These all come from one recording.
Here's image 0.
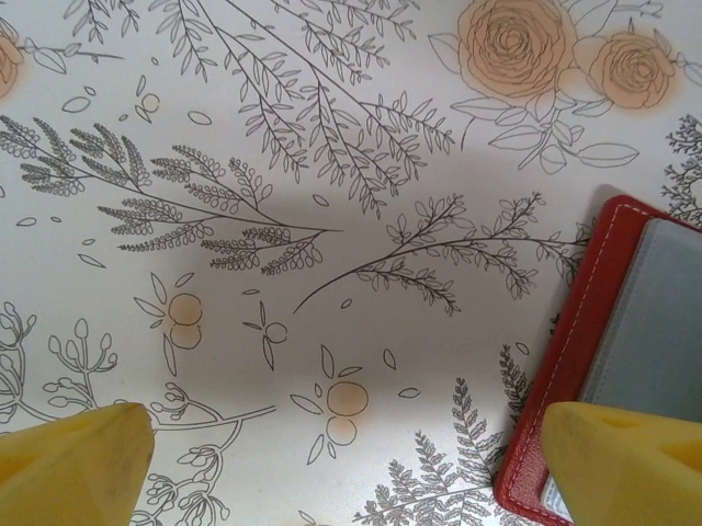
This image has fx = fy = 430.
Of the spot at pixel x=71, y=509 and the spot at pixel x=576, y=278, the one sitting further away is the spot at pixel x=576, y=278.
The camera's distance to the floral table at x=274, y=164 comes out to 0.14 m.
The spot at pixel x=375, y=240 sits 0.14 m from the camera.
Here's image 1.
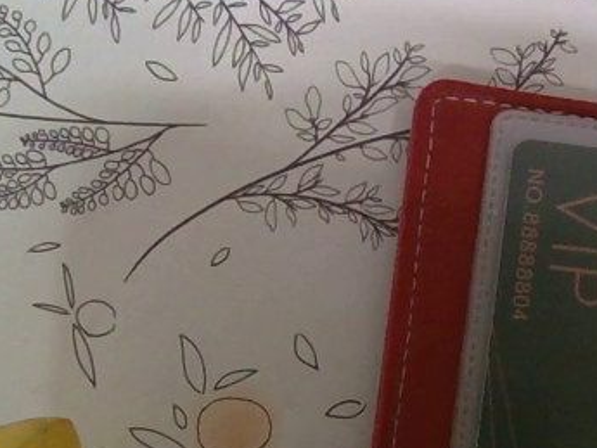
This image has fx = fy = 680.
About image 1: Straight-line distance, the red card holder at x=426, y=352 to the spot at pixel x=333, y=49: 0.05 m.
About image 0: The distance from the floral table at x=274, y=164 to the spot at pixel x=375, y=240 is 0.04 m.
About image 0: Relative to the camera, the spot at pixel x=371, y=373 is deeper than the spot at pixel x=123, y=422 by 0.06 m.
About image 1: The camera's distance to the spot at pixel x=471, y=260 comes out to 0.11 m.
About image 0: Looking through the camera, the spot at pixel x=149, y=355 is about 0.13 m away.
